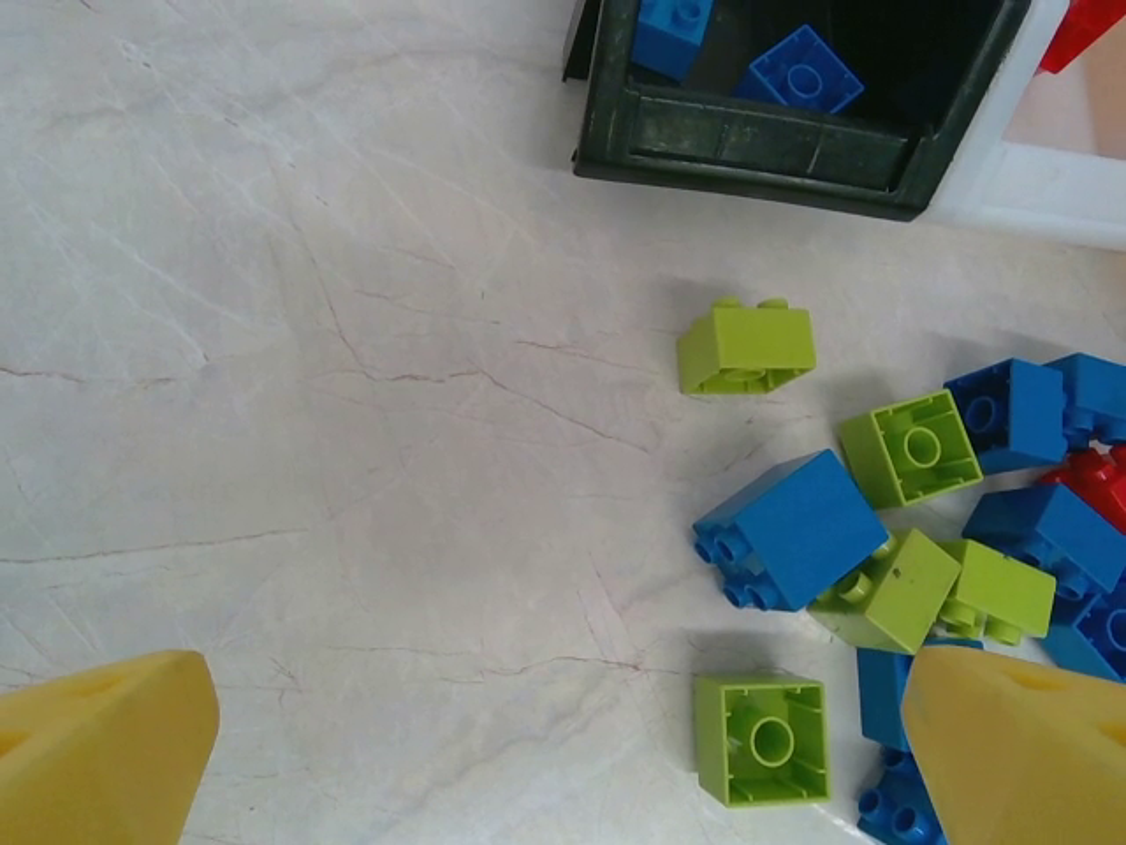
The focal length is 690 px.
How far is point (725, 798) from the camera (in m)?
0.183
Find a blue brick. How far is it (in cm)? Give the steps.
Position in the image: (1010, 404)
Edges: (1001, 363), (1018, 469)
Size in pixels = √((1018 - 1001)² + (469 - 363)²) = 107 px
True size ≈ 3.5 cm
Depth = focal length × true size / size in pixels = 690 × 3.5 / 107 = 22.6 cm
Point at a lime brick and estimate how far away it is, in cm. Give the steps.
Position in the image: (736, 351)
Edges: (678, 345), (813, 345)
Size in pixels = 813 - 678 = 135 px
True size ≈ 4.3 cm
Depth = focal length × true size / size in pixels = 690 × 4.3 / 135 = 22.0 cm
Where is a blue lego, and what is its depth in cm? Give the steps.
Position in the image: (799, 527)
Edges: (723, 583), (857, 488)
Size in pixels = √((857 - 723)² + (583 - 488)²) = 164 px
True size ≈ 4.9 cm
Depth = focal length × true size / size in pixels = 690 × 4.9 / 164 = 20.6 cm
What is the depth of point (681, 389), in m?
0.231
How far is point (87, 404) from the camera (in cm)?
19.6
